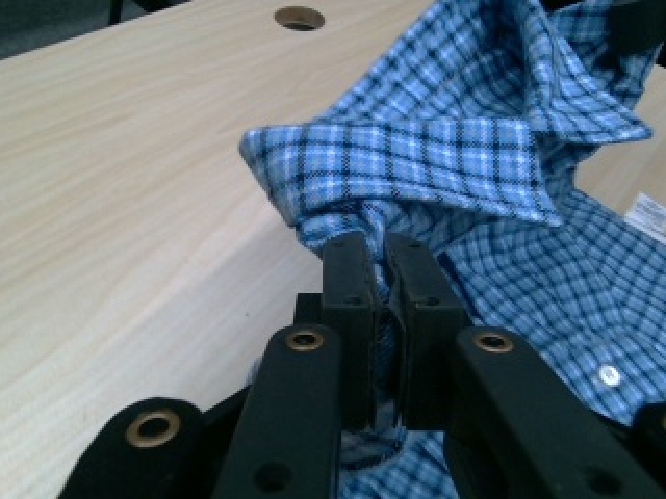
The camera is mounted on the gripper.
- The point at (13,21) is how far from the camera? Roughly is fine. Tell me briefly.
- In camera coordinates, the point at (13,21) has a depth of 1.45 metres.
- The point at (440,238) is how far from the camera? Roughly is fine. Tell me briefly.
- In camera coordinates, the point at (440,238) has a depth of 0.16 metres.
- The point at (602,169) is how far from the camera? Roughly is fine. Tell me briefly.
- In camera coordinates, the point at (602,169) has a depth of 0.36 metres.
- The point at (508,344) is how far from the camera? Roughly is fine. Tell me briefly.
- In camera coordinates, the point at (508,344) has a depth of 0.07 metres.
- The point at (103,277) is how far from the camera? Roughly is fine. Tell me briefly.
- In camera coordinates, the point at (103,277) has a depth of 0.24 metres.
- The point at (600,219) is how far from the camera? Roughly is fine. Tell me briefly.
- In camera coordinates, the point at (600,219) has a depth of 0.30 metres.
